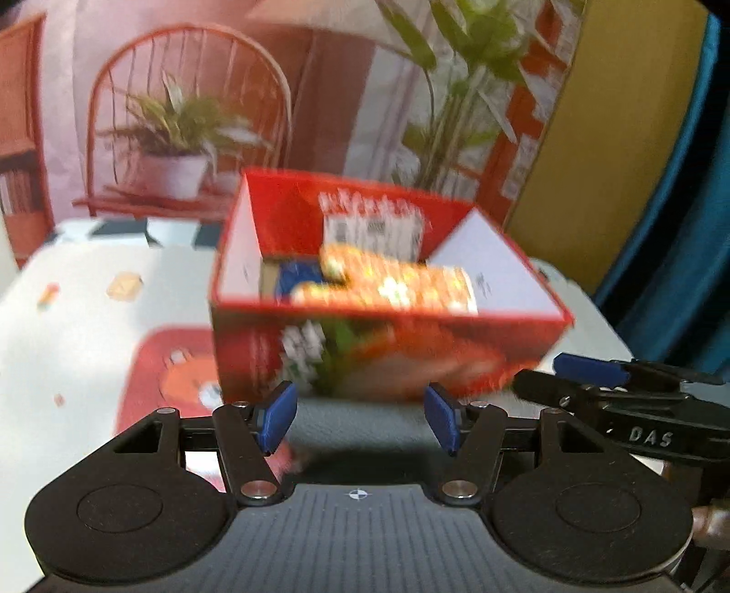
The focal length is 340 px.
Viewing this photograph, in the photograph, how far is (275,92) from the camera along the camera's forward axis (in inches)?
19.57

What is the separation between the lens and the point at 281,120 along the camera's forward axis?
0.530 metres

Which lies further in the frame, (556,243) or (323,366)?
(556,243)

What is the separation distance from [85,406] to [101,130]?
535mm

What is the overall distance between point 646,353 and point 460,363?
0.576 metres

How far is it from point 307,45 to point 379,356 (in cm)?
56.2

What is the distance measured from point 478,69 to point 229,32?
0.467m

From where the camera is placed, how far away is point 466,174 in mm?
648

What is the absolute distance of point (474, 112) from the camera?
22.19 inches

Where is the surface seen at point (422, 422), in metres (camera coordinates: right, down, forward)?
(0.050, 0.091, 0.255)

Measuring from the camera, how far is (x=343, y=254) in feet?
1.160

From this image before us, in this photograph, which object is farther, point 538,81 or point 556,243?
point 556,243

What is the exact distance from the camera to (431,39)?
468 mm

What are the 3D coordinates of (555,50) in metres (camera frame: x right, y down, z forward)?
(0.408, -0.536, 0.455)

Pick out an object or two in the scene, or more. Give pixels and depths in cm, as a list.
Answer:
- table [91, 319]: 28.8 cm

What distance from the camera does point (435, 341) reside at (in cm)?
23.2

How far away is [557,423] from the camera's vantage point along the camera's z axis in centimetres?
8.0

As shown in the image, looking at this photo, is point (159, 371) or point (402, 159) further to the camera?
point (402, 159)
